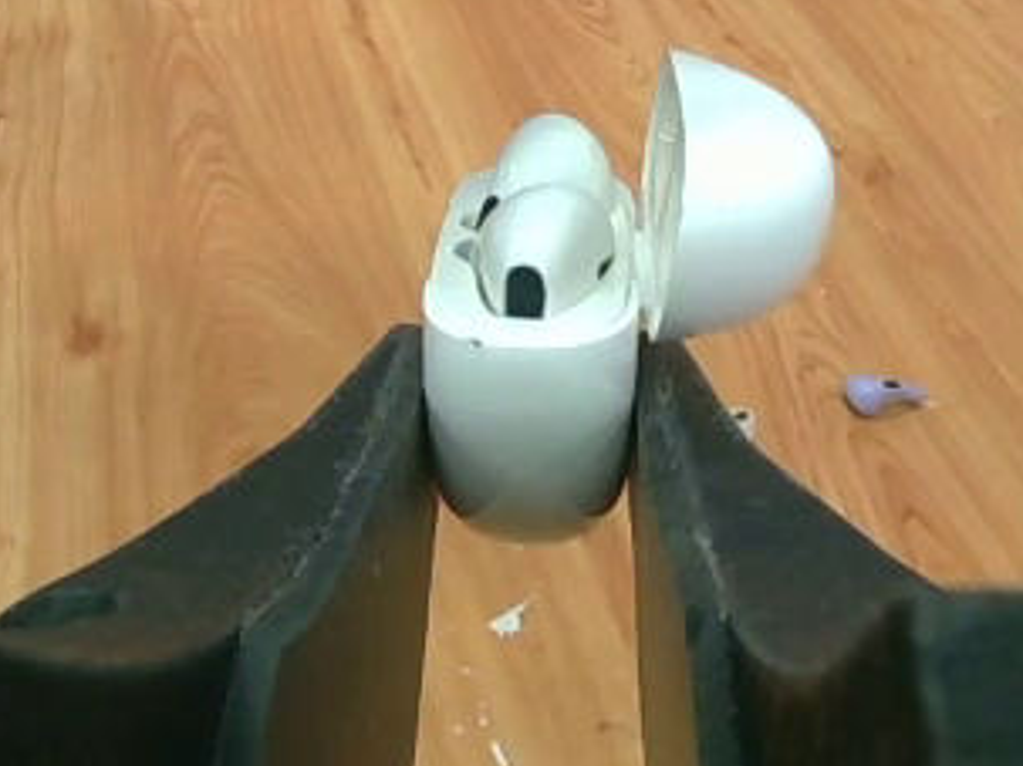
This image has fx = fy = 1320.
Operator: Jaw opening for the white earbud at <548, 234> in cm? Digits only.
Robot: 1.3
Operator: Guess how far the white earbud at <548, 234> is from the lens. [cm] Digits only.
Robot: 12.4
